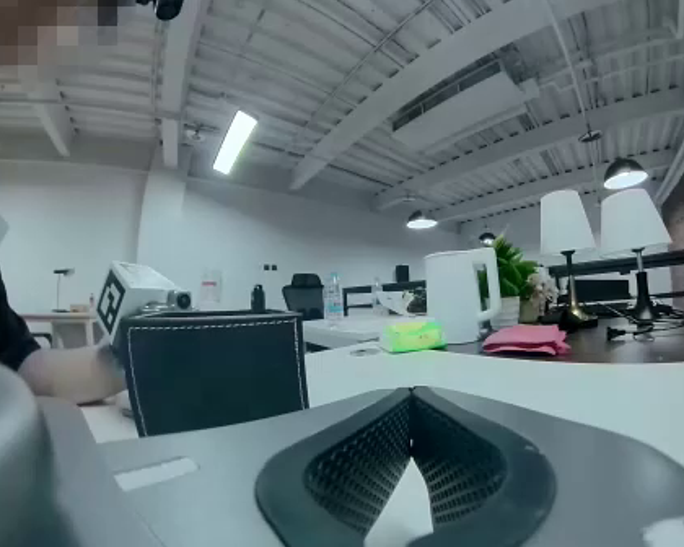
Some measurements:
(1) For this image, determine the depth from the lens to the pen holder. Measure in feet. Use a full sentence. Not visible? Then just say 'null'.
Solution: The depth at the pen holder is 0.6 ft.
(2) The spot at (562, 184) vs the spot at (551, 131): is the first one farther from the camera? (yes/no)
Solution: Yes.
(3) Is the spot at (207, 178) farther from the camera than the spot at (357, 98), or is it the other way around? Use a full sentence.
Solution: Of the two, the spot at (207, 178) and the spot at (357, 98), the farther is the spot at (207, 178).
